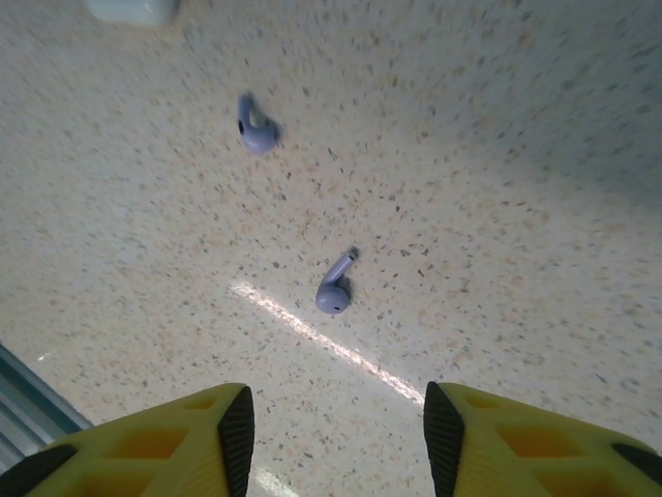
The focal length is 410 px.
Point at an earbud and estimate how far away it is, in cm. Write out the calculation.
Position in the image: (332, 299)
Edge pixels: (330, 312), (338, 260)
Apparent size = √((338 - 330)² + (312 - 260)²) = 53 px
Real size ≈ 2.7 cm
Depth = focal length × real size / apparent size = 410 × 2.7 / 53 = 20.9 cm
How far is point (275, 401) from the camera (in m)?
0.23
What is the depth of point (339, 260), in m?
0.20
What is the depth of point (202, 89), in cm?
22.4
